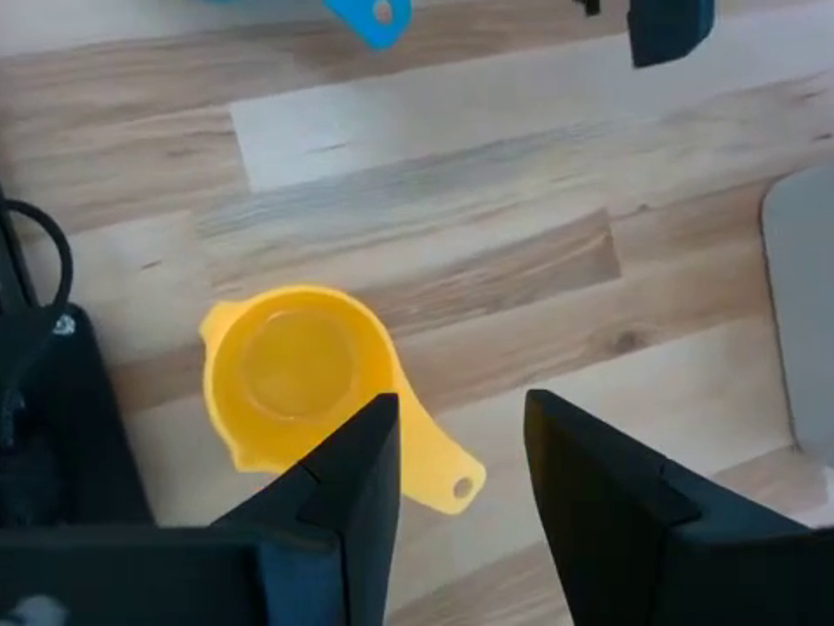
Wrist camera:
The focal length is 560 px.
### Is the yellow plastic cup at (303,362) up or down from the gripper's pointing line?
down

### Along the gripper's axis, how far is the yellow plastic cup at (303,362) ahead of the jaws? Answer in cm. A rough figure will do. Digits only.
16

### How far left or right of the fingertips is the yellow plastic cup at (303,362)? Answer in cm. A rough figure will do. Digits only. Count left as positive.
+6

